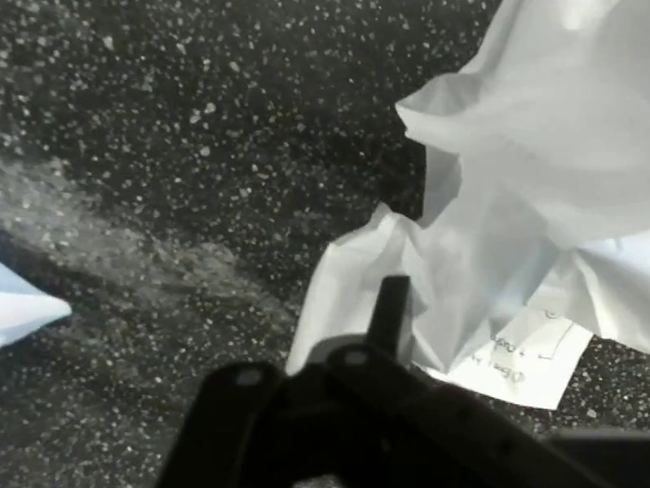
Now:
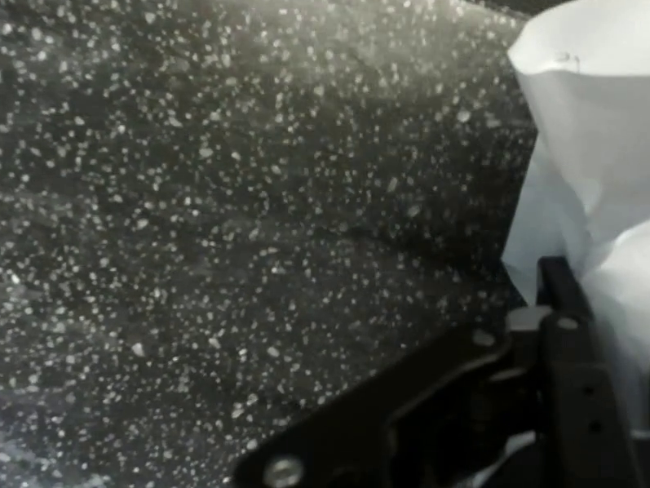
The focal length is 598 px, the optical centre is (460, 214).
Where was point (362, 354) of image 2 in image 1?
[314, 83]
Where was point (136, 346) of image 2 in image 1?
[107, 40]
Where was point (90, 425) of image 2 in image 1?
[55, 110]
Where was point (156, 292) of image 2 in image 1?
out of view
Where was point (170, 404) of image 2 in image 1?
[134, 102]
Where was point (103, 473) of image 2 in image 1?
[63, 159]
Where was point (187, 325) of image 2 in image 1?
[157, 28]
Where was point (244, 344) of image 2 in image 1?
[209, 56]
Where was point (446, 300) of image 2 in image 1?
[394, 46]
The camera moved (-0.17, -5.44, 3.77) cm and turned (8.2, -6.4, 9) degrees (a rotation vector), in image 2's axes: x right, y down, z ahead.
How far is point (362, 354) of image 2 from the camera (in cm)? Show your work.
Same point in image 1: (314, 83)
Lens distortion: small
Corrected for the turn = (314, 83) rotated by (-8.2, 6.4, -9) degrees = (374, 190)
Shift in y = 190 - 354 = -164 px
Pixels from centre = 190 - 214 = -24 px
Depth = (focal length · move down - pixels from centre · move ahead) / shift = (598 · (-5.44) - (-24) · 3.77) / (-164) = (-3253.12 - (-90.48)) / (-164) = -3162.64 / (-164) = 19.3 cm
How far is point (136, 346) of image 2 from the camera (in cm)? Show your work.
Same point in image 1: (107, 40)
Lens distortion: small
Corrected for the turn = (107, 40) rotated by (-8.2, 6.4, -9) degrees = (184, 184)
Shift in y = 184 - 346 = -162 px
Pixels from centre = 184 - 214 = -30 px
Depth = (focal length · move down - pixels from centre · move ahead) / shift = (598 · (-5.44) - (-30) · 3.77) / (-162) = (-3253.12 - (-113.1)) / (-162) = -3140.02 / (-162) = 19.4 cm
